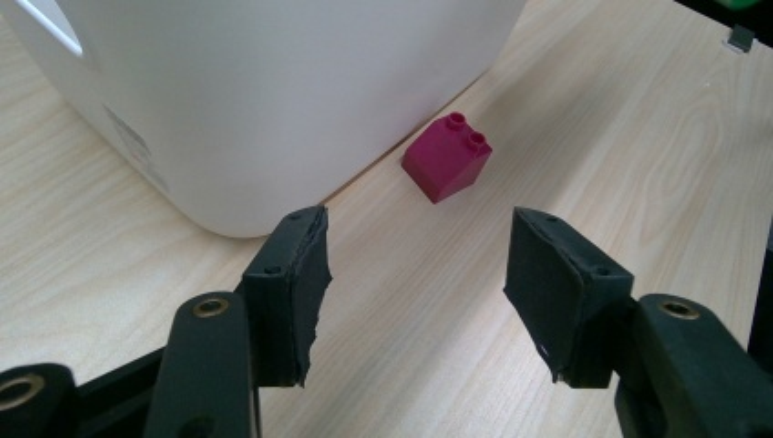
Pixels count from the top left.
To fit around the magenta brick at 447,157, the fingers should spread 4.3 cm.
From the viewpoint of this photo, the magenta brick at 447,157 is 20.7 cm away.
